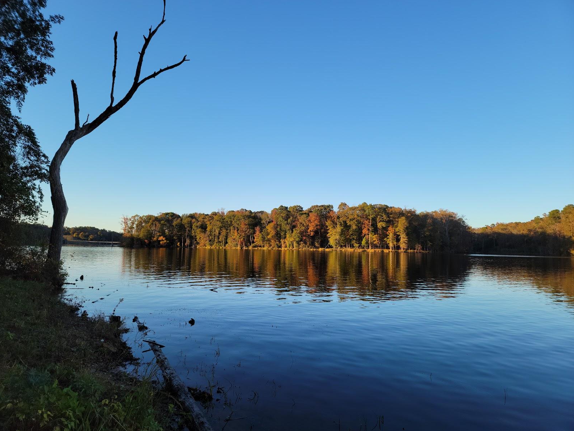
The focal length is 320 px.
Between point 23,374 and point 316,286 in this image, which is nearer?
point 23,374

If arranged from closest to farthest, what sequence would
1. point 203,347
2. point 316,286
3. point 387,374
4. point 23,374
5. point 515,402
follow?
point 23,374
point 515,402
point 387,374
point 203,347
point 316,286

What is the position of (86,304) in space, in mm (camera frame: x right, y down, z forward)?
(-12355, 5499, 19632)

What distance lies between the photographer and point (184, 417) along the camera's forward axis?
6.61 meters

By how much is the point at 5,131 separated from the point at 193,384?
61.9 ft

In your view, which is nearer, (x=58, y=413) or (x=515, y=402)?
(x=58, y=413)

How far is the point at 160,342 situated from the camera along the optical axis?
12.5m

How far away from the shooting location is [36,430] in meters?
4.02

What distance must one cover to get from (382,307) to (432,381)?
36.6 feet

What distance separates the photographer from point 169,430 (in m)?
6.10

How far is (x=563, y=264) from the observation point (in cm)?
6569

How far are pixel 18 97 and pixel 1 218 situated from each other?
7.00 meters

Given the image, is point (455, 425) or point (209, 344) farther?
point (209, 344)

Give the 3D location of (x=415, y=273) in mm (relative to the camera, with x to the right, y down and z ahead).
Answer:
(17968, 8092, 44310)

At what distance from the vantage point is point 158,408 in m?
6.54

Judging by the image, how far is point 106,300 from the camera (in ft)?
70.9

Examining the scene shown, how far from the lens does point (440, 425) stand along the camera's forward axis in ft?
23.7

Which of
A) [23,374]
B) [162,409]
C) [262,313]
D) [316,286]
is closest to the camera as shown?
[23,374]

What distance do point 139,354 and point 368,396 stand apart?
298 inches

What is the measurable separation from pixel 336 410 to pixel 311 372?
7.54 ft

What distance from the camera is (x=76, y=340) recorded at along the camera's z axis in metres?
9.55

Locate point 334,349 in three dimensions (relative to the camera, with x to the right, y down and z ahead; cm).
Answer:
(186, 520, 1232)

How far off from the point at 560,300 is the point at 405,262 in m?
44.7
